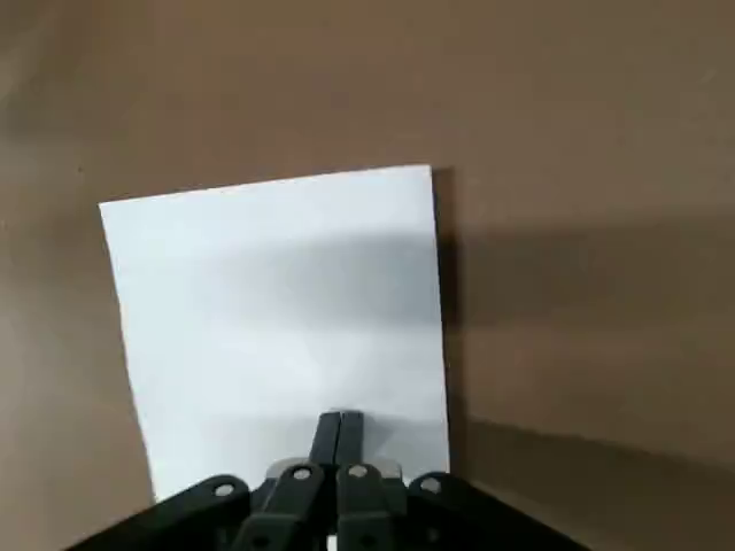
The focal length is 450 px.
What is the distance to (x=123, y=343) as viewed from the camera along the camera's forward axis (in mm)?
236

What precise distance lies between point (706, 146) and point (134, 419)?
0.271 m

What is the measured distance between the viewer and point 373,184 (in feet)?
0.478

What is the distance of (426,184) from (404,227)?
0.015m

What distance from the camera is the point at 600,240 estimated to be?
0.385 ft

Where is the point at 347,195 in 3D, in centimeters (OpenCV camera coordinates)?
(-0.7, -2.8, 15.0)

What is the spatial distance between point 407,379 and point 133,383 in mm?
152

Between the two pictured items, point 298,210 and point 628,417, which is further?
point 298,210

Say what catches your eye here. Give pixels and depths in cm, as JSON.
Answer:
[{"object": "paper", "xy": [276, 299], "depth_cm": 16.9}]

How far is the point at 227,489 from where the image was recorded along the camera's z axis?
0.102m

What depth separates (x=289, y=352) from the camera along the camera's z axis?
16.9 cm

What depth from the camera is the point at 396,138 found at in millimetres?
144

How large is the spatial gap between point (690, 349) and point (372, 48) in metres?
0.126

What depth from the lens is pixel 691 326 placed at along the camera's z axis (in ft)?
0.351

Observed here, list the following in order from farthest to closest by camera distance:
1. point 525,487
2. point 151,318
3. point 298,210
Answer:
point 151,318, point 298,210, point 525,487

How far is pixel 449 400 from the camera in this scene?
0.478 feet

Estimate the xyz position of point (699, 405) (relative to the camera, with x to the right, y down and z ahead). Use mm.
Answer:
(81, 31, 108)

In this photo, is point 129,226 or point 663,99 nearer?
point 663,99
